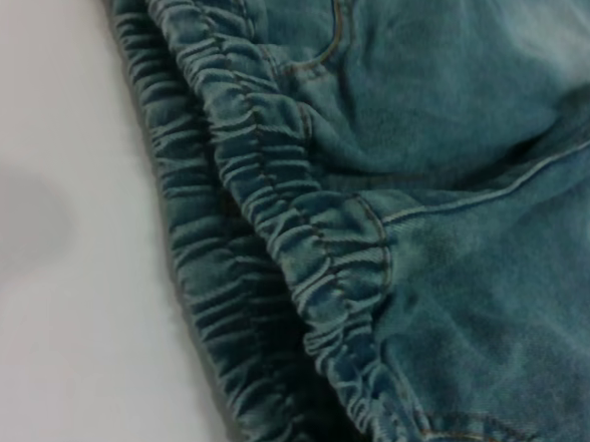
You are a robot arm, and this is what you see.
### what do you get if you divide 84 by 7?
84 divided by 7 is 12.

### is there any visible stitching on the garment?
Yes, there is.

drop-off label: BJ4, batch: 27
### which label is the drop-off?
It's BJ4.

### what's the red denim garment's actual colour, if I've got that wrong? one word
Blue

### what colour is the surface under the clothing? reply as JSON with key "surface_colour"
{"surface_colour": "white"}

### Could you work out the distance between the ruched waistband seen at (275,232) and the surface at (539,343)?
Roughly 147 millimetres.

